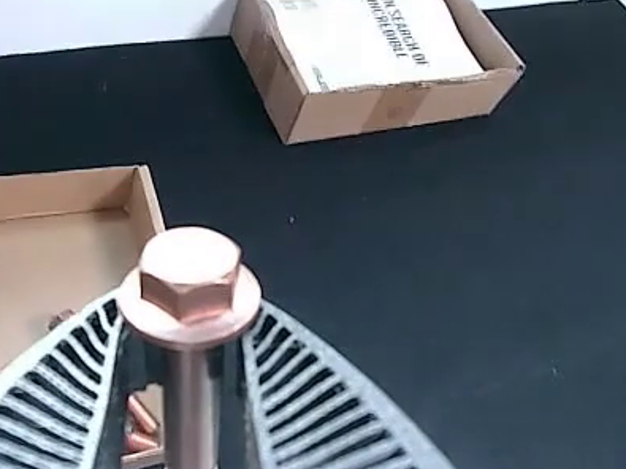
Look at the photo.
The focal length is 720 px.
Question: Depth of the spot at (267, 29) from the viewer? Give it in millimeters.
Answer: 453 mm.

Question: How far is the copper bolt at (183, 363) located from the spot at (473, 415)? Give it in millimeters.
Answer: 321 mm.

Question: I'm checking: the spot at (330, 102) further than 200 mm from the camera?
Answer: Yes.

Question: Can you tell how far the copper bolt at (183, 363) is from the camera? Give it in millimeters.
Answer: 116 mm.

Question: Find the distance between the spot at (473, 415) and the camera. Give it in millimeters.
Answer: 409 mm.

